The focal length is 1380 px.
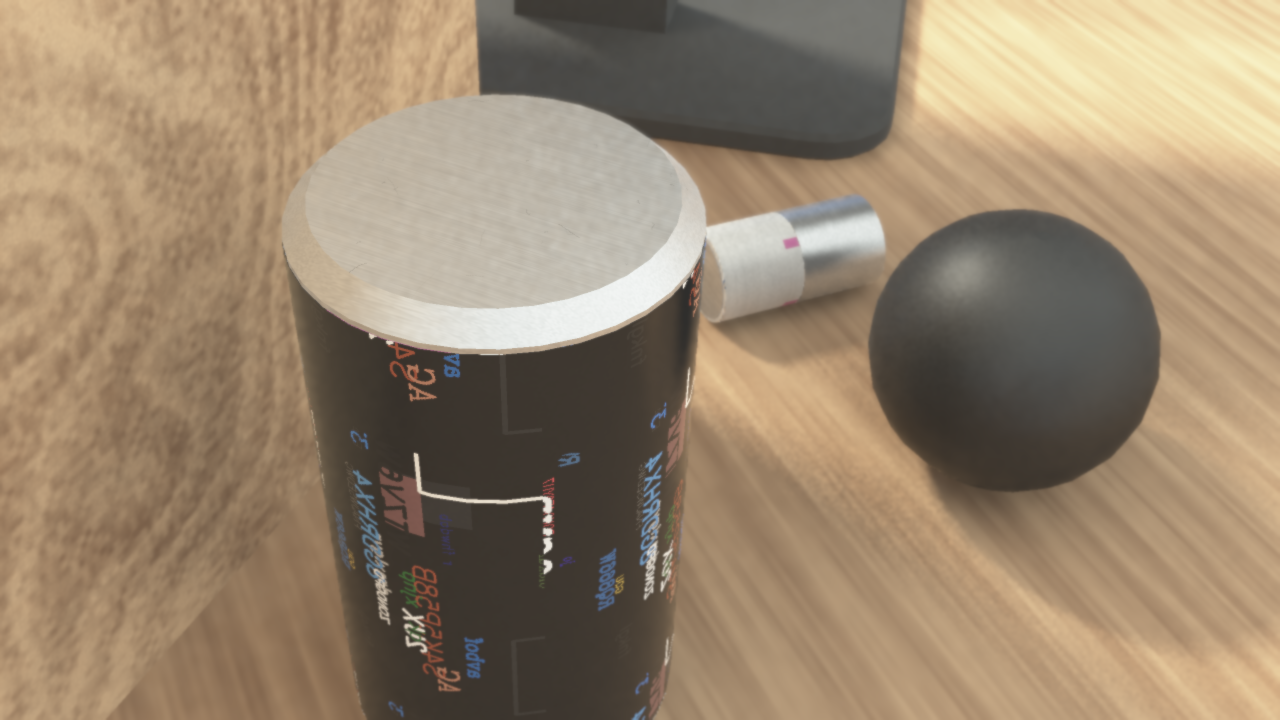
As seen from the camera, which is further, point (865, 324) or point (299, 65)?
point (865, 324)

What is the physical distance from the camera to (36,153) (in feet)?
0.713

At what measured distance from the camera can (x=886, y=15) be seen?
504mm

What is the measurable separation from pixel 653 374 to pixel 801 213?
18.0cm

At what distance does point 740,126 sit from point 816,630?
0.194 meters

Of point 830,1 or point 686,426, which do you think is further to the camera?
point 830,1

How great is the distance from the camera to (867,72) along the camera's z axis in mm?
472

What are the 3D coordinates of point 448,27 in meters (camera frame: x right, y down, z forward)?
(-0.045, -0.078, 0.325)

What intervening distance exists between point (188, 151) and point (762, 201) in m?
0.215

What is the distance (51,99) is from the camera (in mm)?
217

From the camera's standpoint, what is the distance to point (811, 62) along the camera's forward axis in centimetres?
47.6

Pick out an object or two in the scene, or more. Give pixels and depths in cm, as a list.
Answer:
- can [501,403]: 19.9 cm

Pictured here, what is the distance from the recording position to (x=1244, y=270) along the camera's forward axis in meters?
0.411

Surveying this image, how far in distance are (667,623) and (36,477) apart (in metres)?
0.117

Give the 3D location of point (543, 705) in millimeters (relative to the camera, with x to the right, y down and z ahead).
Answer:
(-17, 62, 249)

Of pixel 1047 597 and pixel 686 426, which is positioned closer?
pixel 686 426

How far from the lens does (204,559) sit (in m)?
0.298

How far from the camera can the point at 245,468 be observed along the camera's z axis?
0.990 feet
